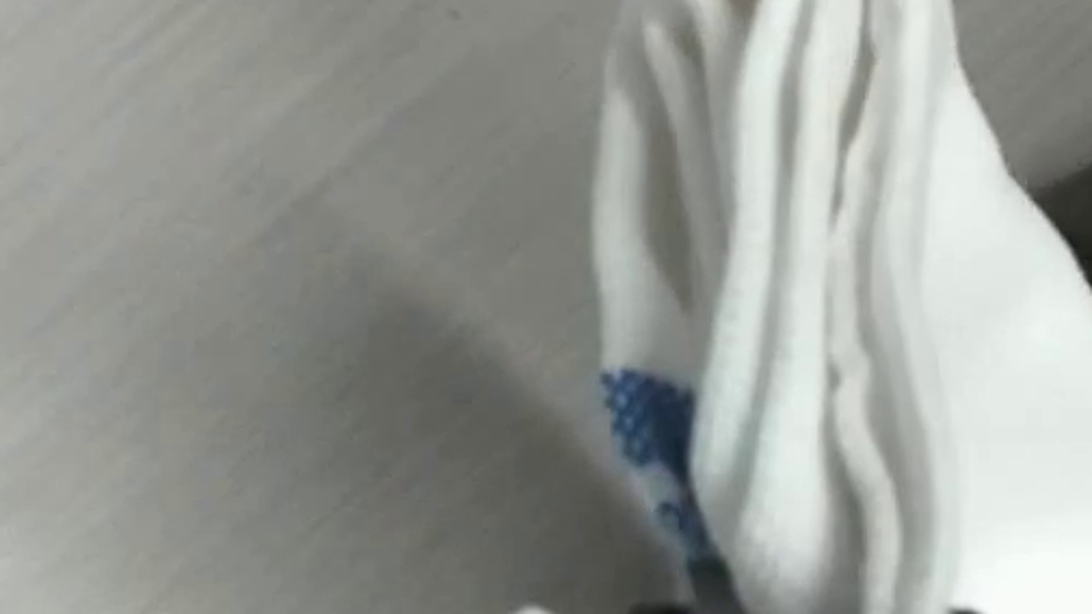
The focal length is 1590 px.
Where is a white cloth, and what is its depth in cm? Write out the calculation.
Pixel: (896, 426)
Opposite edges: (648, 495), (1080, 272)
Span in the image = sqrt((1080 - 648)^2 + (495 - 272)^2) = 486 px
Actual span: about 5.1 cm
Depth = focal length * actual span / span in the image = 1590 * 5.1 / 486 = 16.7 cm
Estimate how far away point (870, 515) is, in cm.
15.3
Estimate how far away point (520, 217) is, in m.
0.318
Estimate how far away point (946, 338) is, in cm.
16.1
